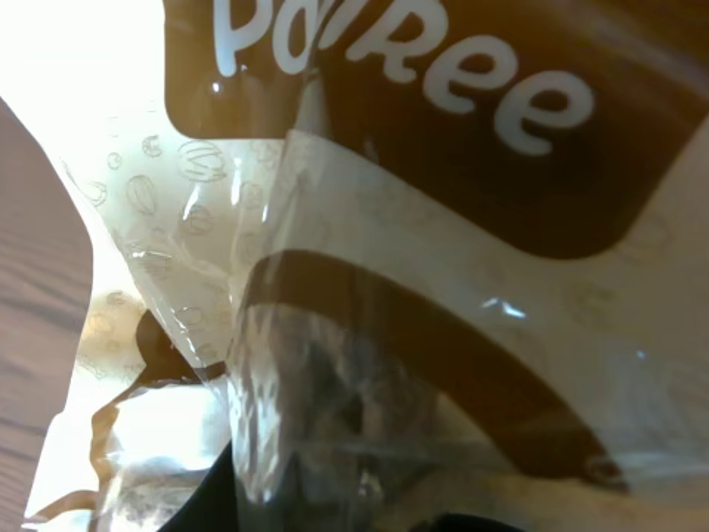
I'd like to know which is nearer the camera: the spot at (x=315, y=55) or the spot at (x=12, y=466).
The spot at (x=315, y=55).

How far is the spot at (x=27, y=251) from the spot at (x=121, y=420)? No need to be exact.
100mm.

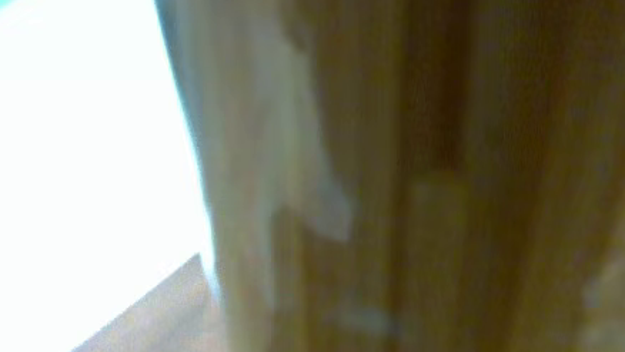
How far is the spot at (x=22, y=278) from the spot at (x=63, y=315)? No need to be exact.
113mm.

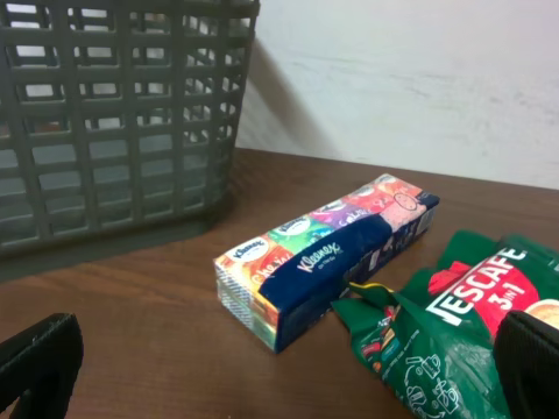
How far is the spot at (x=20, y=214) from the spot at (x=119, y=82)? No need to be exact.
136mm.

